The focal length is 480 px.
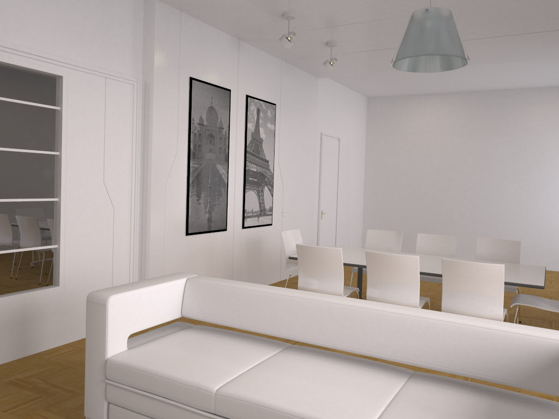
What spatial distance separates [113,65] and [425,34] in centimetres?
311

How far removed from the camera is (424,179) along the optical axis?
34.0 ft

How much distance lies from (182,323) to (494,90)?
8585 mm

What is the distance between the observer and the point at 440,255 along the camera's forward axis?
5.93m

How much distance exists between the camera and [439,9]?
2.80 meters

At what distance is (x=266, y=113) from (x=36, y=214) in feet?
11.8

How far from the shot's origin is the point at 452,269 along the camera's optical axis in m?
3.97

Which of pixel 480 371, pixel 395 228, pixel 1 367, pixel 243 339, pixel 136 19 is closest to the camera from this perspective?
pixel 480 371

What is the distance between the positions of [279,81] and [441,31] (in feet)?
14.9

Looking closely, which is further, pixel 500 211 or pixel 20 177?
pixel 500 211

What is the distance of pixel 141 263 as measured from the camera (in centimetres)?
504

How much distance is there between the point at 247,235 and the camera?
21.6 ft

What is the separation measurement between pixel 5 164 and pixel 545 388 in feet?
12.9

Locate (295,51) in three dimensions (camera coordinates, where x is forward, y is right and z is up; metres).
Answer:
(6.64, 0.21, 2.04)

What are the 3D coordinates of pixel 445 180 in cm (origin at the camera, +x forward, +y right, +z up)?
(1016, 348, 40)

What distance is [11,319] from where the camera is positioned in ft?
12.8

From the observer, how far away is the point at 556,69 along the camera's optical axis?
25.8 feet

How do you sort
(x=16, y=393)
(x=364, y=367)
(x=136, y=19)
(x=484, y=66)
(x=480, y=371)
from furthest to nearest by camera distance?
1. (x=484, y=66)
2. (x=136, y=19)
3. (x=16, y=393)
4. (x=364, y=367)
5. (x=480, y=371)

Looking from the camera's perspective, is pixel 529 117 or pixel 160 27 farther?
pixel 529 117

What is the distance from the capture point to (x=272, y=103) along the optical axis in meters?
6.97

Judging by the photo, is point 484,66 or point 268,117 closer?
point 268,117

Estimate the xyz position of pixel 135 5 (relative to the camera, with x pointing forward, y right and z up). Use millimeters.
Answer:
(4872, -1453, 1950)

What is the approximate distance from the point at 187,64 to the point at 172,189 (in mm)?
1403
